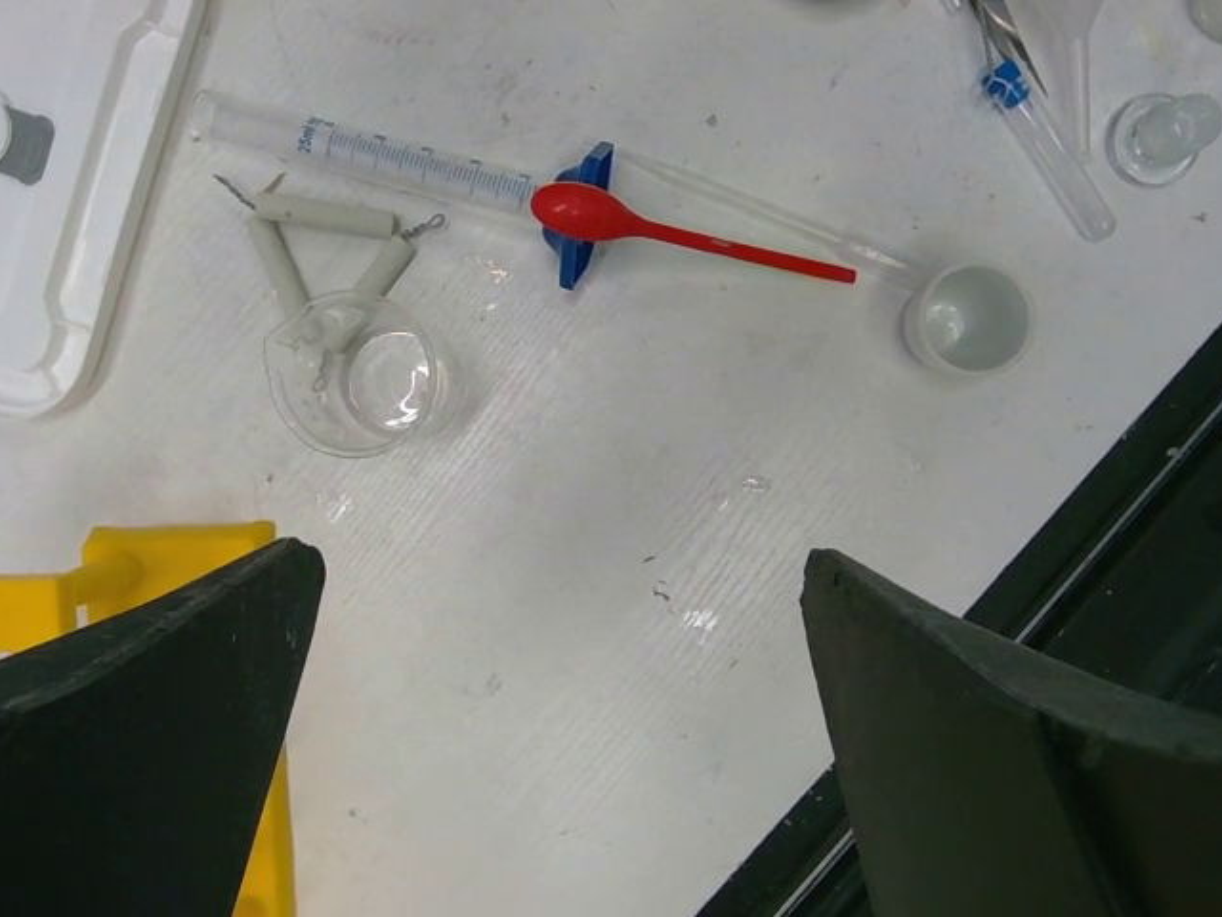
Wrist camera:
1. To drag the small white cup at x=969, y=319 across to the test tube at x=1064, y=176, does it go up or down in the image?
up
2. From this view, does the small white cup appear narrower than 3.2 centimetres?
no
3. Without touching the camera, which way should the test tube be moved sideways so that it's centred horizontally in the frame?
left
